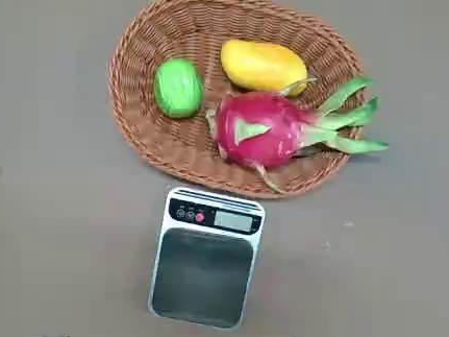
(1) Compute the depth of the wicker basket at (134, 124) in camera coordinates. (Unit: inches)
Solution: 22.5
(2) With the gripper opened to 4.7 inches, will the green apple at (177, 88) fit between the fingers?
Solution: yes
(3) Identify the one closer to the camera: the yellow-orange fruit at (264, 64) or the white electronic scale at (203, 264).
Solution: yellow-orange fruit
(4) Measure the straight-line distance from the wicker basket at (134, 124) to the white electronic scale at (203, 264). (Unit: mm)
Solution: 229
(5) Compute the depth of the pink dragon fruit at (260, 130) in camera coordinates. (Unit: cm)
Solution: 47.7
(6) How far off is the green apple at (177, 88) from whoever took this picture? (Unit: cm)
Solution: 52.0
